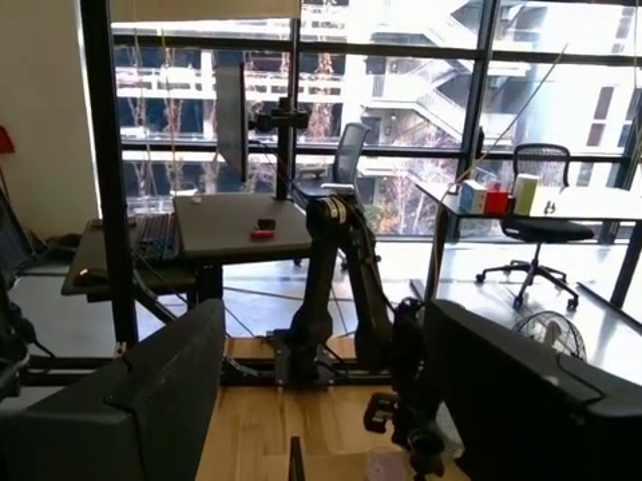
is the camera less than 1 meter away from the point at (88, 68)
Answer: yes
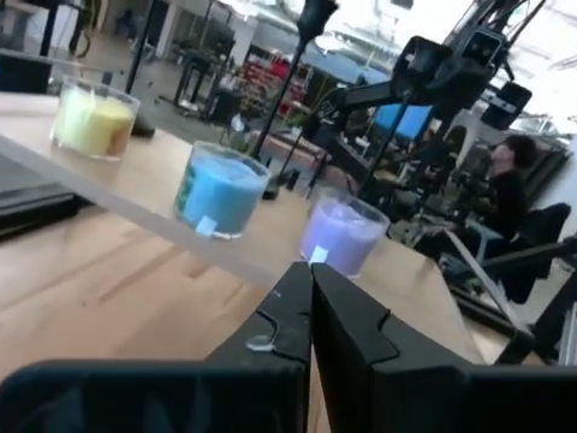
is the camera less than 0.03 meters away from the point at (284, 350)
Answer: no
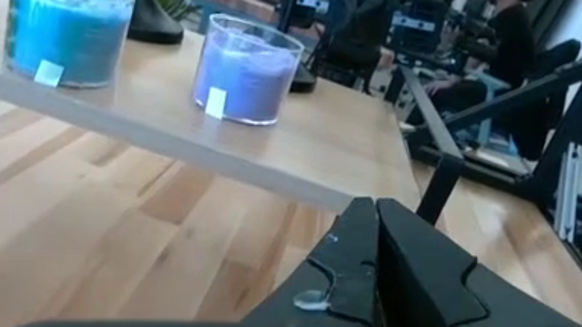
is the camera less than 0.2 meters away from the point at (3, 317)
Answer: no
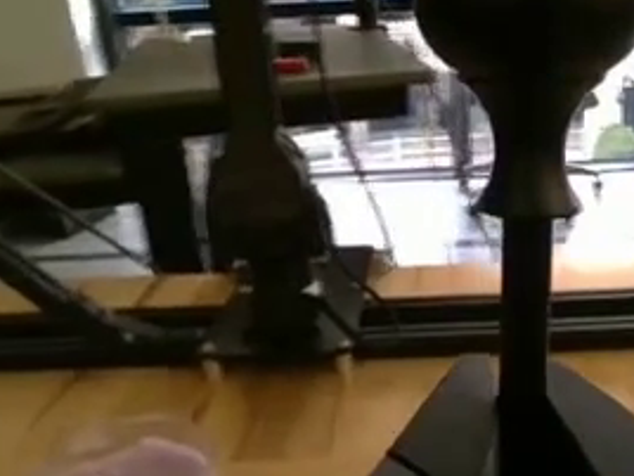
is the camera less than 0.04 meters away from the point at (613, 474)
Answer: no
